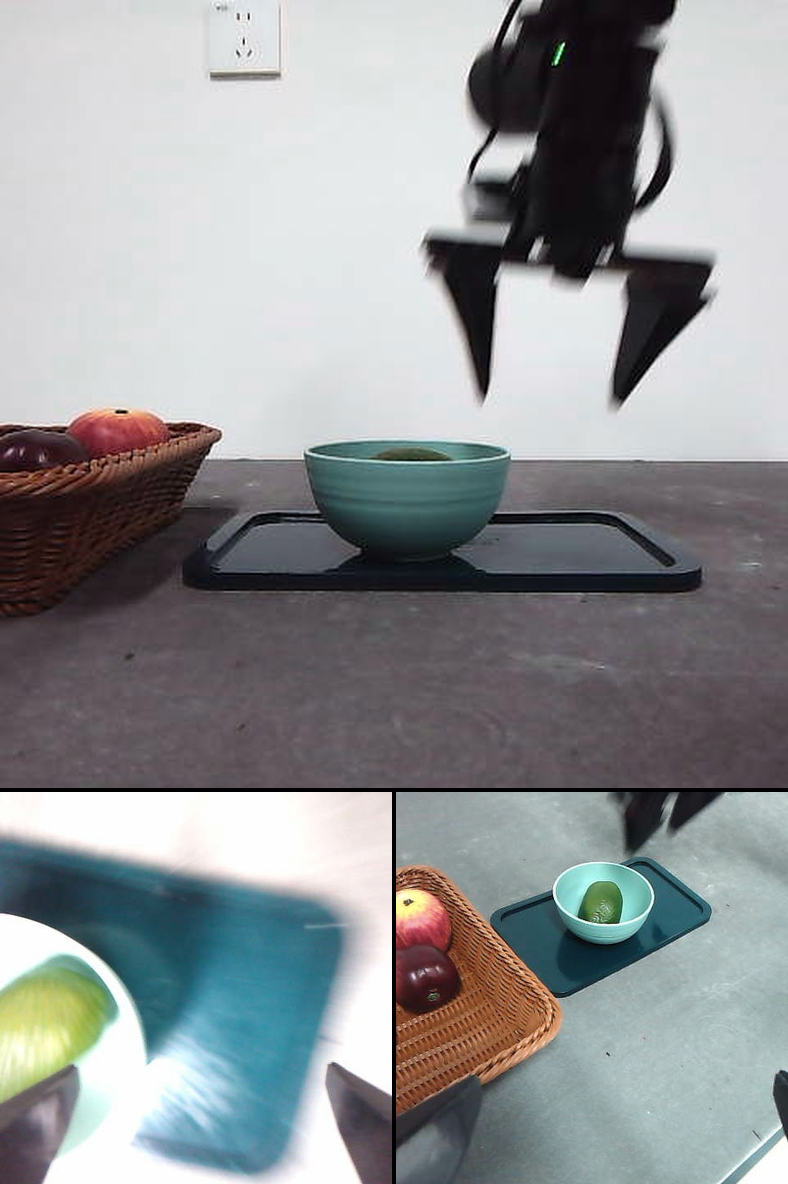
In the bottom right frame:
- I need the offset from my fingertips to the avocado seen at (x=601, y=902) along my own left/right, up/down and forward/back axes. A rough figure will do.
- Move the gripper 3 centimeters left, 0 centimeters up and 38 centimeters forward.
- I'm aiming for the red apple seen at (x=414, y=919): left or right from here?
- That's left.
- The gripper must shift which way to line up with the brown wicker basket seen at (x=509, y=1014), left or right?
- Left, no doubt.
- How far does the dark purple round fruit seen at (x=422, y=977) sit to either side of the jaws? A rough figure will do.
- 19 centimeters left, roughly.
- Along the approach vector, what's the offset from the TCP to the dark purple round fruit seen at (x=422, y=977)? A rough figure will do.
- About 24 centimeters.
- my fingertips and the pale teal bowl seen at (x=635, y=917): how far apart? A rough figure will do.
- Around 39 centimeters, I'd say.
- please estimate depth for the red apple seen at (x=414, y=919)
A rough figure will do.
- Roughly 39 centimeters.
